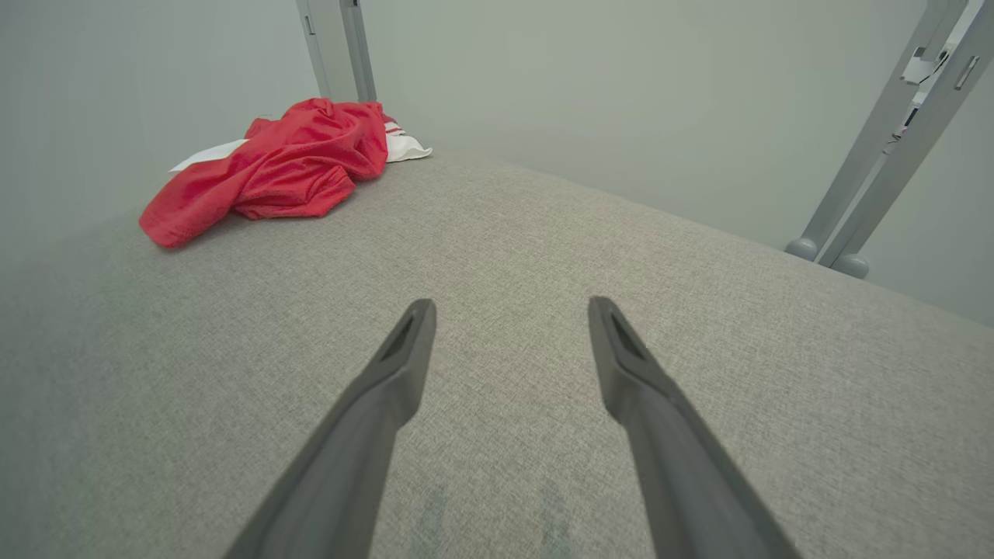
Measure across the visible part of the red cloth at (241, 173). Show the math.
Real size ≈ 22.0 cm
Opposite edges: (160, 191), (385, 142)
Size in the image = √((385 − 160)² + (191 − 142)²) = 230 px
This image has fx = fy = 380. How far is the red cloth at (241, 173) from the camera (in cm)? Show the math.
Distance = focal length × real size ÷ size in the image = 380 × 22.0 ÷ 230 = 36.3 cm
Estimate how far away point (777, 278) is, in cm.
29.0
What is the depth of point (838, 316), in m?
0.255
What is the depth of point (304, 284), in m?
0.274
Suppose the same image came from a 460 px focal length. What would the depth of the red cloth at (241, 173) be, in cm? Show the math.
Distance = focal length × real size ÷ size in the image = 460 × 22.0 ÷ 230 = 44.0 cm
